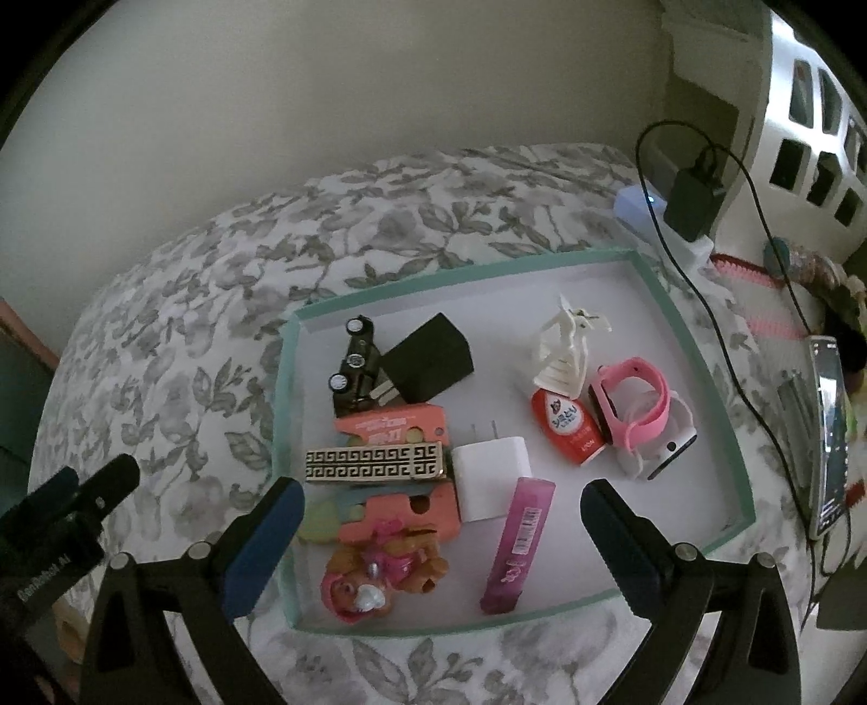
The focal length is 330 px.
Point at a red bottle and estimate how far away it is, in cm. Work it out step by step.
Pixel: (564, 420)
Edges: (547, 438), (584, 407)
Apparent size = √((584 - 547)² + (438 - 407)²) = 48 px
True size ≈ 2.8 cm
Distance = focal length · true size / apparent size = 330 · 2.8 / 48 = 19.2 cm
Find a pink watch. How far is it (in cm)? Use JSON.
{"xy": [621, 434], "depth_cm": 15.9}
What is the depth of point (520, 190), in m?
0.329
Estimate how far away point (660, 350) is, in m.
0.214
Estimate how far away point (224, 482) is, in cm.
21.9
